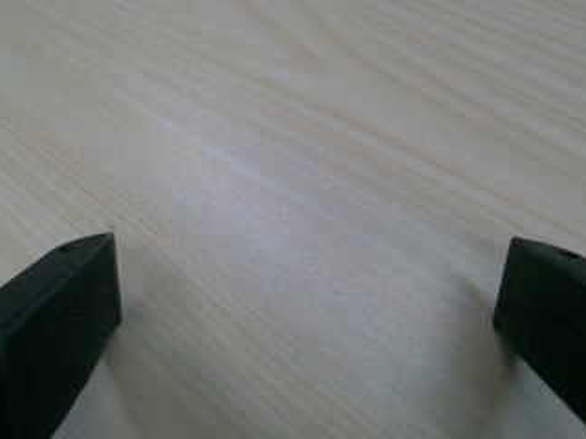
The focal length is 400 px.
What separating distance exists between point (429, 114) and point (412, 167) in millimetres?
22

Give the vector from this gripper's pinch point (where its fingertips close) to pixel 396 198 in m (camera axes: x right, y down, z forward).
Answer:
(0.028, -0.012, 0.002)

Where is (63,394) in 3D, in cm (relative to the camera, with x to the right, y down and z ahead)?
(-3.8, 2.9, 6.2)

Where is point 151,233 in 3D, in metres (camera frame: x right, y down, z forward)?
(-0.038, 0.004, 0.105)

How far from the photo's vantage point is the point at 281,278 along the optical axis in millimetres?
102

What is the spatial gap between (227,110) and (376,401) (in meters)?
0.09

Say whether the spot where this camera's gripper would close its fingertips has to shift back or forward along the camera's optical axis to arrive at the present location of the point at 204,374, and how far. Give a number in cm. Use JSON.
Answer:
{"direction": "back", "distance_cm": 2.2}

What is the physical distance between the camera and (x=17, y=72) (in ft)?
0.43

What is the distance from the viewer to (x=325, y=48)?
5.60 inches

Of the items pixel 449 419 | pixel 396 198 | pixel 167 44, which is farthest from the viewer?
pixel 167 44

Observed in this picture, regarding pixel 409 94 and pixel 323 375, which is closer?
pixel 323 375

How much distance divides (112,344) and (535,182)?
0.12 metres

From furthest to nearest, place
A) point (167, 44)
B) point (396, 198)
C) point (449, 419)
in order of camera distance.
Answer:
point (167, 44) → point (396, 198) → point (449, 419)

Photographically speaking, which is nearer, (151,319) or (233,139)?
(151,319)

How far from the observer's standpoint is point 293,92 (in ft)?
0.43

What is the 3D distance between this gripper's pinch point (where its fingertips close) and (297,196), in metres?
0.01

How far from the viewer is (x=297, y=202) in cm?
11.3

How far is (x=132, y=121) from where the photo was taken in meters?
0.12

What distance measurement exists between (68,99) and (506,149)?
0.457 feet

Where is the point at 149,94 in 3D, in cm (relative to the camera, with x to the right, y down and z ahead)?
(-4.8, -4.1, 12.8)

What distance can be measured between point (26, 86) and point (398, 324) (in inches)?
5.41

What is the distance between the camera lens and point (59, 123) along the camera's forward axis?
12.1 centimetres

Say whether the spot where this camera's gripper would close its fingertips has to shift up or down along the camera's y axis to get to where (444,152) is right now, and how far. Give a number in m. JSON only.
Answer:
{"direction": "up", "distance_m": 0.027}

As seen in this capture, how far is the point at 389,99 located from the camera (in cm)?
13.2

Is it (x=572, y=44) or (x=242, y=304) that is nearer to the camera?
(x=242, y=304)

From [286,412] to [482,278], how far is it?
6.0 cm

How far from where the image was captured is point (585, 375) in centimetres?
6.7
